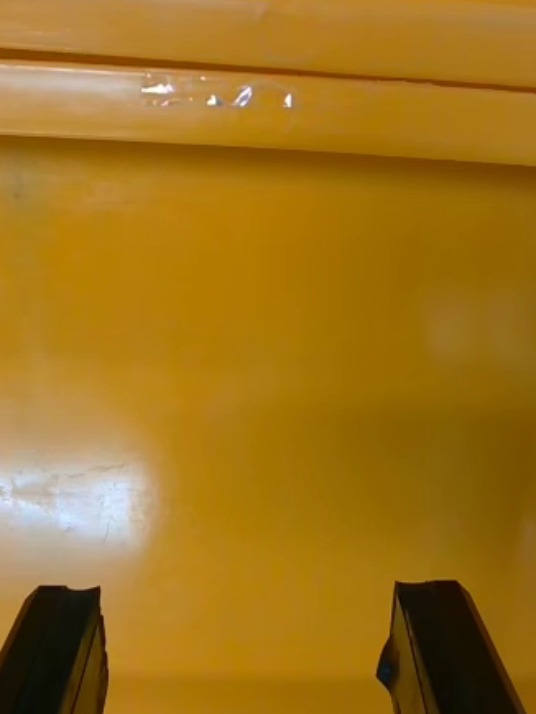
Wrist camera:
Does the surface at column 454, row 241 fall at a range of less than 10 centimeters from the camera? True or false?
false
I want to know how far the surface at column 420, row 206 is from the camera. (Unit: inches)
8.1 inches
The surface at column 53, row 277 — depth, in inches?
8.3 inches
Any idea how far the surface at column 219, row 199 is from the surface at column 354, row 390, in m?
0.083 meters
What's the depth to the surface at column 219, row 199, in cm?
20.1 centimeters
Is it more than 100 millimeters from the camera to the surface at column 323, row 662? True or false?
true
